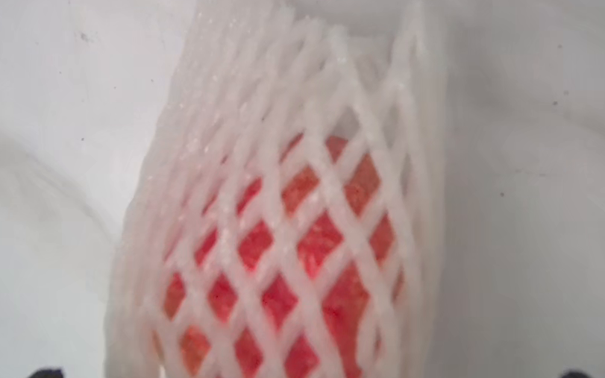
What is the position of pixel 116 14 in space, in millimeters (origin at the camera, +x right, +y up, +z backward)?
(-63, 55, -164)

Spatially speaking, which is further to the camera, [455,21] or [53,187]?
[53,187]

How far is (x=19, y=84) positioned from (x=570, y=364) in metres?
0.19

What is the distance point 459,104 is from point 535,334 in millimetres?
58

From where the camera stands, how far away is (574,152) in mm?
128

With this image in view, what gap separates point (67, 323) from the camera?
0.17 m

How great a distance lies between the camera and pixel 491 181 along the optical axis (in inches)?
5.25

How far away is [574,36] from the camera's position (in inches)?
5.05

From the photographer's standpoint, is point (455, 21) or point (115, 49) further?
point (115, 49)

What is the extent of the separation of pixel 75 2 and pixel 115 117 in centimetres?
4.2

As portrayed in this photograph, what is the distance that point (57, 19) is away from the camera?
0.17 m

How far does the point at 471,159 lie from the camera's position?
13.5cm

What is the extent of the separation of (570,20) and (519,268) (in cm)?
6.3

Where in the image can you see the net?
[289,256]

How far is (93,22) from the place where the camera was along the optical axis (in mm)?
167

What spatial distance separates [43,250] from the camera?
0.555ft

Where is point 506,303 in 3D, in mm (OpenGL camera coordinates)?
(53, -27, -133)
